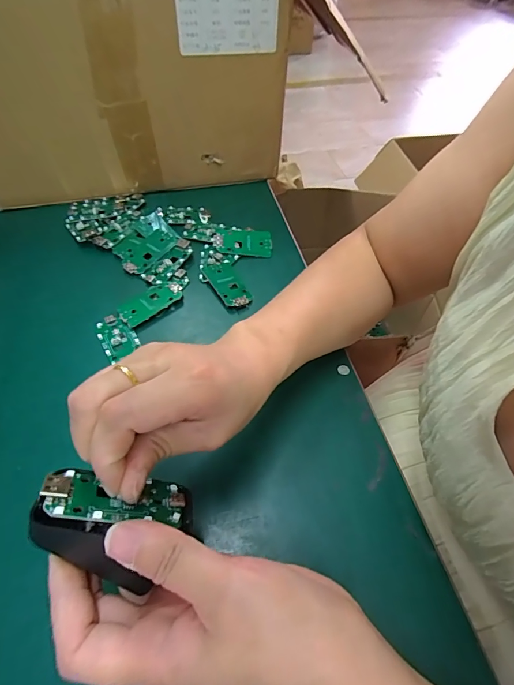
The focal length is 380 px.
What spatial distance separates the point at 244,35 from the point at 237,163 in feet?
0.42

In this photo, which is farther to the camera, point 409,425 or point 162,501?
point 409,425

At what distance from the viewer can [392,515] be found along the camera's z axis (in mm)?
261

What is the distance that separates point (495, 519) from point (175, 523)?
0.15 metres

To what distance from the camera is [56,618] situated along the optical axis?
0.496 ft

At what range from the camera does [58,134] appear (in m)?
0.42

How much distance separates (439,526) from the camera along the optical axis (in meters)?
0.26

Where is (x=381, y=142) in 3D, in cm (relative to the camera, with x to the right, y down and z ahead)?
(74.1, -119.4, 226.6)

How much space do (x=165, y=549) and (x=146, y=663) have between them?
0.123 feet

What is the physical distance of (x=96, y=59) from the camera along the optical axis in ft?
1.21

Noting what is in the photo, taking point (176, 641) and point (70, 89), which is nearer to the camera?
point (176, 641)

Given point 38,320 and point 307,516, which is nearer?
point 307,516

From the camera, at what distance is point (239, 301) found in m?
0.37

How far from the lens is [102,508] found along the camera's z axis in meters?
0.17

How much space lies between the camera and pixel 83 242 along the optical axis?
41.8 centimetres

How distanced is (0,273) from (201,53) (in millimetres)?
306

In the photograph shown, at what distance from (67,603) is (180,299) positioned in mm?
267

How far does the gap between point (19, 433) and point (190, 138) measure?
14.16 inches

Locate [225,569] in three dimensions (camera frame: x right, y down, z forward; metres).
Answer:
(-0.012, 0.085, 0.142)

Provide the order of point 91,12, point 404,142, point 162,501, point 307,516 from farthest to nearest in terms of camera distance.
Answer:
point 404,142, point 91,12, point 307,516, point 162,501

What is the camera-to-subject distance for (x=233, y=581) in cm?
13.7

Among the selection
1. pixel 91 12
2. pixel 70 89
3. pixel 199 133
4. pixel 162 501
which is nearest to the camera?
pixel 162 501

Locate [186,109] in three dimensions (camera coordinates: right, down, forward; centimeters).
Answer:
(-7.7, -25.6, 41.8)
